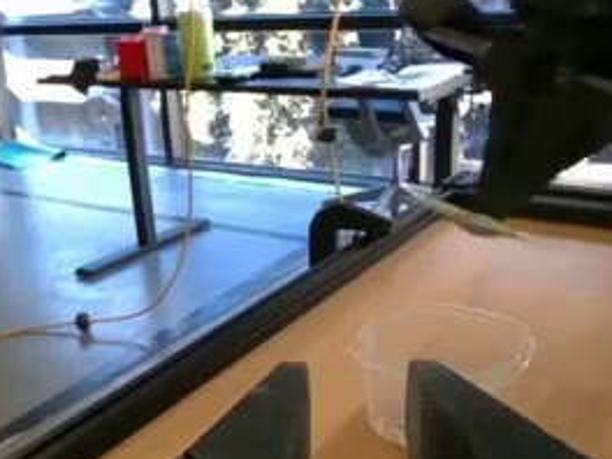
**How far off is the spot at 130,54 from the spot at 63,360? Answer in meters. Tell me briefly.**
Roughly 1.01 meters in a straight line.

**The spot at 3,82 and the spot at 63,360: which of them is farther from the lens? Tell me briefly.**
The spot at 3,82 is further.

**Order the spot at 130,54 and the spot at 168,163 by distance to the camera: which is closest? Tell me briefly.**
The nearer one is the spot at 130,54.

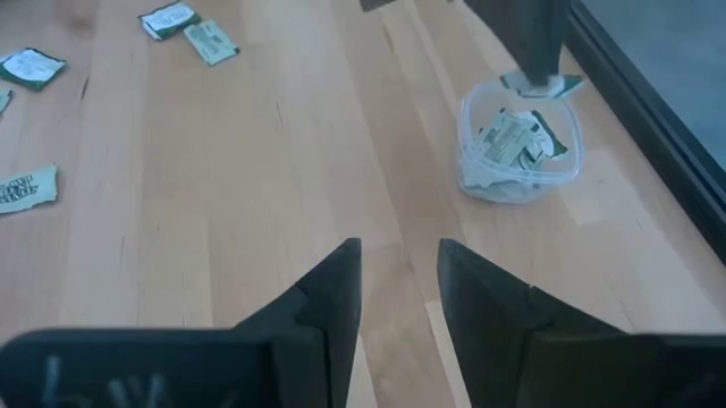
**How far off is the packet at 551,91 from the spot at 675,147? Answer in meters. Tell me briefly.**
Roughly 0.17 meters in a straight line.

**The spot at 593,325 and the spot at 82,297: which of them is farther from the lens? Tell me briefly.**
The spot at 82,297 is further.

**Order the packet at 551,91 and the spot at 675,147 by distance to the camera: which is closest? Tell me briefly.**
The nearer one is the packet at 551,91.

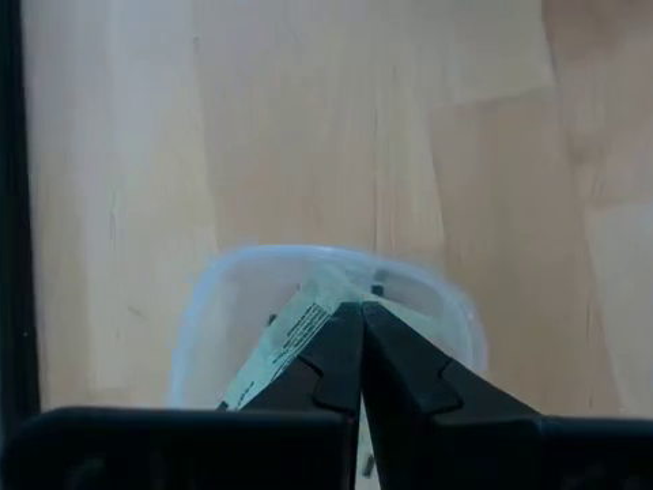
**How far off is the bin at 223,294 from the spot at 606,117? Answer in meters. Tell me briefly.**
Roughly 0.16 meters in a straight line.

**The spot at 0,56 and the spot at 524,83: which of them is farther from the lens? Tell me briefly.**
The spot at 0,56 is further.

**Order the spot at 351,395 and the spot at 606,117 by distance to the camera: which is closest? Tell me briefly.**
The nearer one is the spot at 351,395.

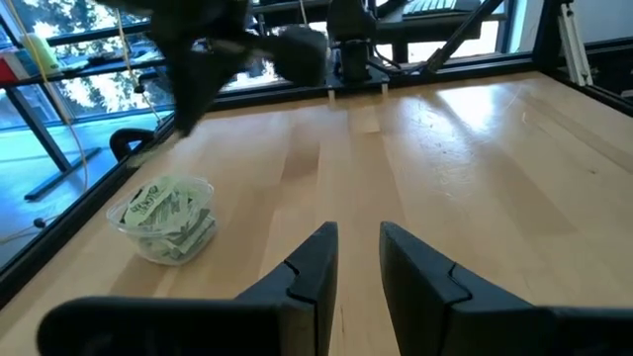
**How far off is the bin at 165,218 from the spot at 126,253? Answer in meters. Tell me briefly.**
Roughly 0.08 meters in a straight line.

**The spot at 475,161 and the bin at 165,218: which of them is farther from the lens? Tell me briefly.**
The spot at 475,161 is further.

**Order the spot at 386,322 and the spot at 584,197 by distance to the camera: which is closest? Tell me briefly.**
The nearer one is the spot at 386,322.

